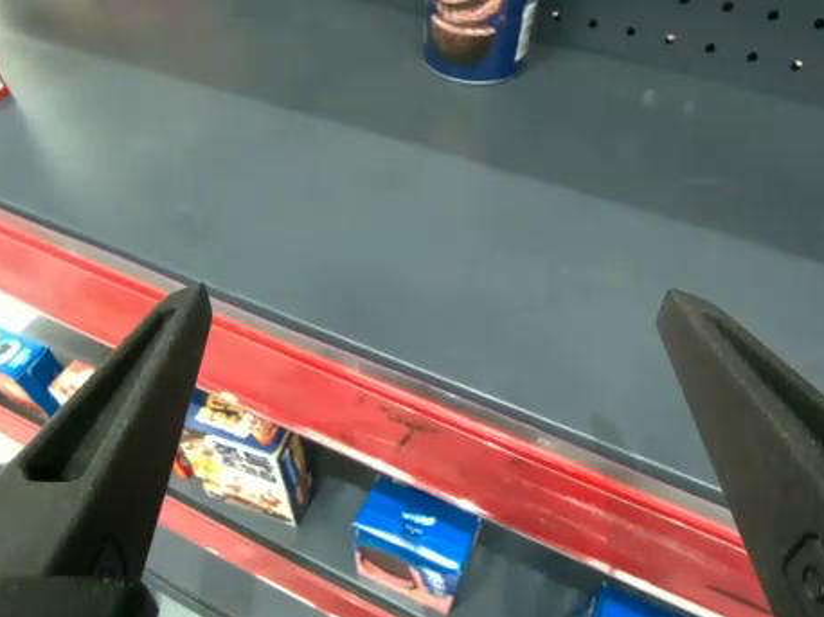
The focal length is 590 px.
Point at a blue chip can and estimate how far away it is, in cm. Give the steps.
Position in the image: (477, 29)
Opposite edges: (425, 42), (528, 42)
Size in the image = 528 - 425 = 103 px
Physical size ~ 6.3 cm
Depth = focal length * physical size / size in the image = 590 * 6.3 / 103 = 36.1 cm
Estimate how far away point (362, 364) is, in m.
0.25
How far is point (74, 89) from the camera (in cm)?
36.0
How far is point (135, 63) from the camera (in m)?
0.38
